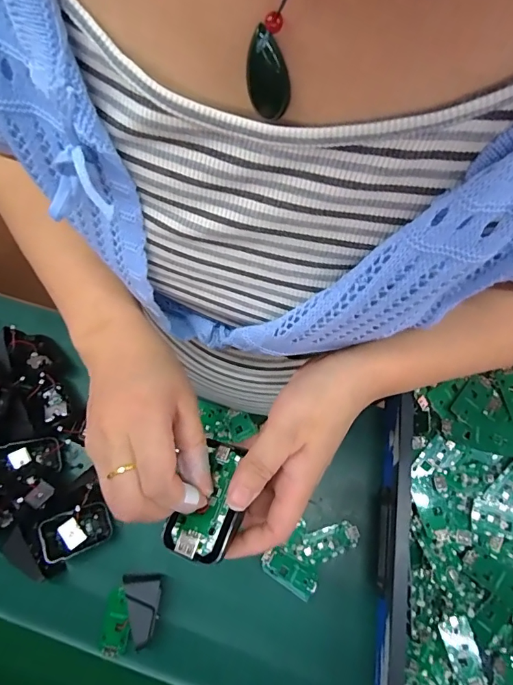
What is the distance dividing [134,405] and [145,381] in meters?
0.016

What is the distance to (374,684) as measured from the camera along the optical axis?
44.5cm

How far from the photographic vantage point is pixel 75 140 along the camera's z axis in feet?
0.661

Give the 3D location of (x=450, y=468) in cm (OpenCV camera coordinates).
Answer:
(20.5, 13.3, 46.0)

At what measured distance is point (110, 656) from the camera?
45.6cm

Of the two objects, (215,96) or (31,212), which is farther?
(31,212)

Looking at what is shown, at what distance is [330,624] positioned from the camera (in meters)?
0.472

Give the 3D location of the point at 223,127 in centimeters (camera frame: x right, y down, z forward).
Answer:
(-1.3, -8.8, 17.9)

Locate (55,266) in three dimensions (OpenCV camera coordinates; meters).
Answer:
(-0.138, -0.053, 0.300)

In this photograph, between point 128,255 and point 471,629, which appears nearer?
point 128,255

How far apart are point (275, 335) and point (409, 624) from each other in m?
0.340

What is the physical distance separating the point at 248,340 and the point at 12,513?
400 millimetres

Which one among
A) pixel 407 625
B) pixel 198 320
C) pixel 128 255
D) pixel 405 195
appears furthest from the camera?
pixel 407 625

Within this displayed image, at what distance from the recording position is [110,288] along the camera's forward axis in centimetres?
28.3

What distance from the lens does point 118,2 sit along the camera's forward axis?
161 mm

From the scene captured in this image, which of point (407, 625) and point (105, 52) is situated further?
point (407, 625)

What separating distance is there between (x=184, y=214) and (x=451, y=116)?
12.4 centimetres

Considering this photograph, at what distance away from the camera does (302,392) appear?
0.250 m

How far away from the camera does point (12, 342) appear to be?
0.544 m

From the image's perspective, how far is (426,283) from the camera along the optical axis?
0.203 metres

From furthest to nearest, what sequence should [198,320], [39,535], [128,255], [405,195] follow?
[39,535] > [198,320] > [128,255] > [405,195]

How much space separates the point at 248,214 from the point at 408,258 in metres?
0.076

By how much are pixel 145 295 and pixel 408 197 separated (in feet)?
0.516
